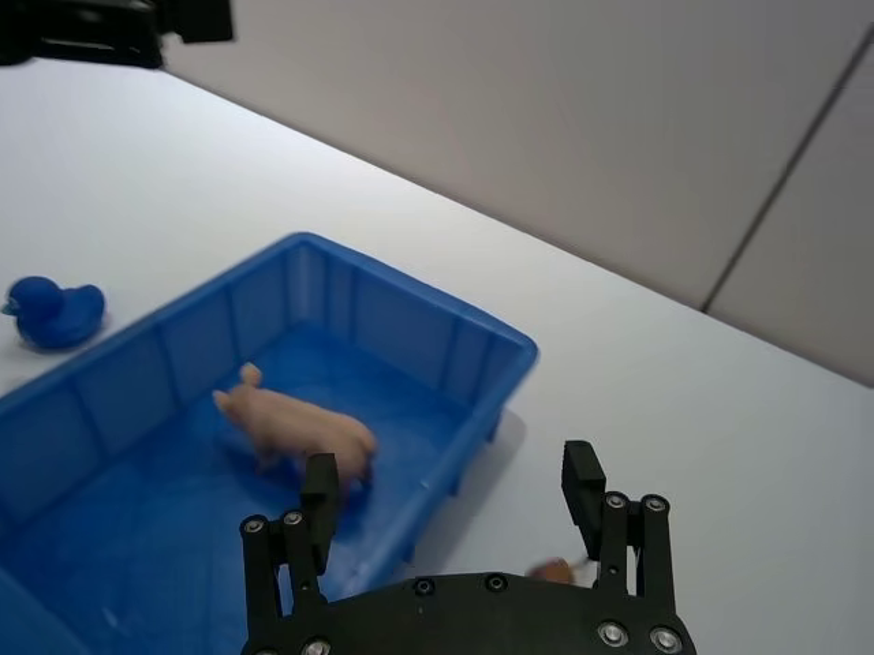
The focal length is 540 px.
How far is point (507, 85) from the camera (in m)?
0.488
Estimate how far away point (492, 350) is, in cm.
31.4
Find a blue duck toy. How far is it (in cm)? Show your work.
Location: (53, 310)
Edge pixels: (47, 351), (58, 285)
Apparent size = sqrt((58 - 47)^2 + (351 - 285)^2) = 67 px
True size: about 4.4 cm
Distance = focal length * true size / apparent size = 540 * 4.4 / 67 = 35.5 cm
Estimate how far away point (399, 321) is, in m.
0.341
